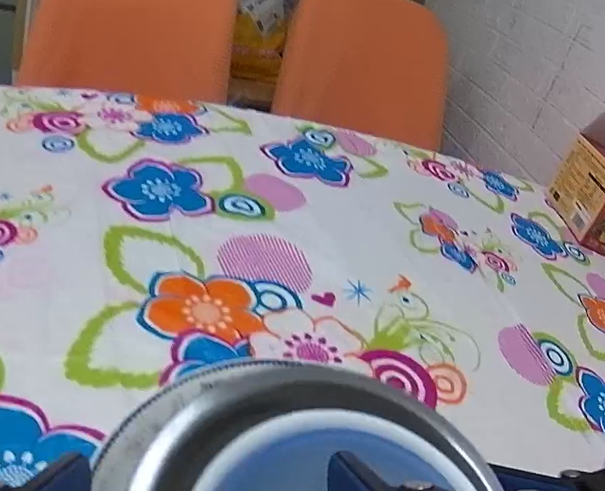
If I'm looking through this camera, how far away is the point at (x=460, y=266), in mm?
427 mm.
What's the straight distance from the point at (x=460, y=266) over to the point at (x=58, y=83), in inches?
29.1 in.
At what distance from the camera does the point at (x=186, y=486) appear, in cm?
13.1 cm.
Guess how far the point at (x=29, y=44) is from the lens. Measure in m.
0.769 m.
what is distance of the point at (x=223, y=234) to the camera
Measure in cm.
34.9 cm.
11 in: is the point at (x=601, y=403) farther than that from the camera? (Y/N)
Y.
